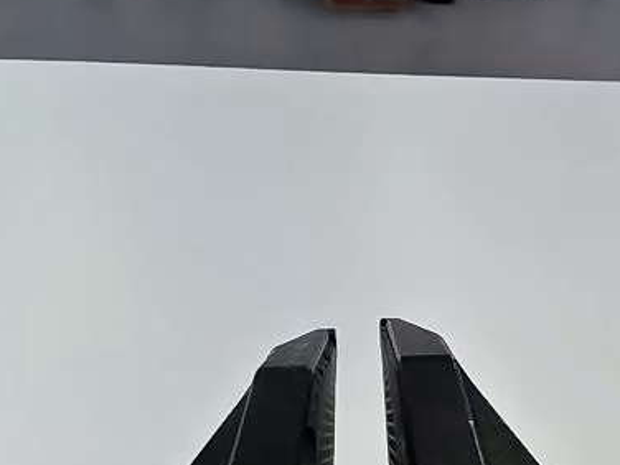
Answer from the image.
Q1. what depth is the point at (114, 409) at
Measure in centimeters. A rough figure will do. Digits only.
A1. 21

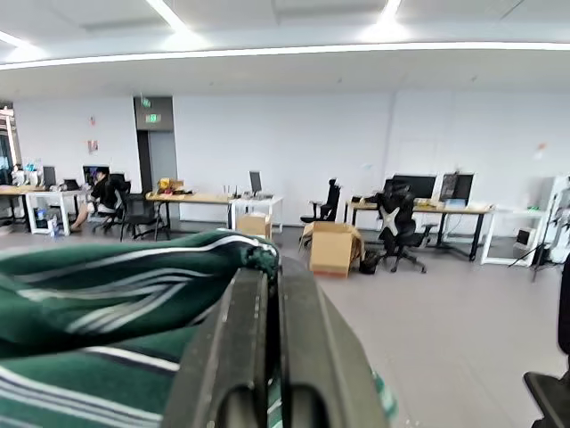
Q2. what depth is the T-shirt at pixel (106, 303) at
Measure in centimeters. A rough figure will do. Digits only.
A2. 10

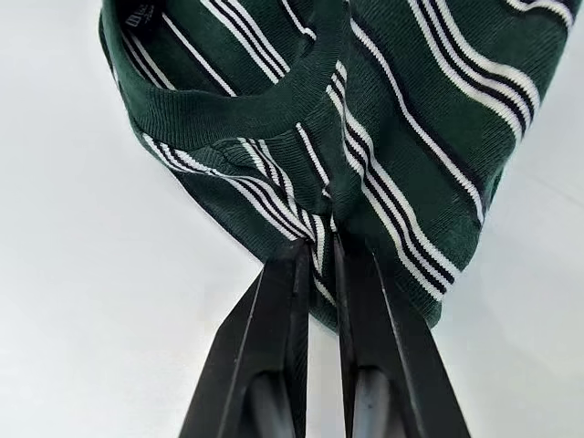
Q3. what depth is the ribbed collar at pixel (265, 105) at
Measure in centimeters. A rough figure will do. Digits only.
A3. 11

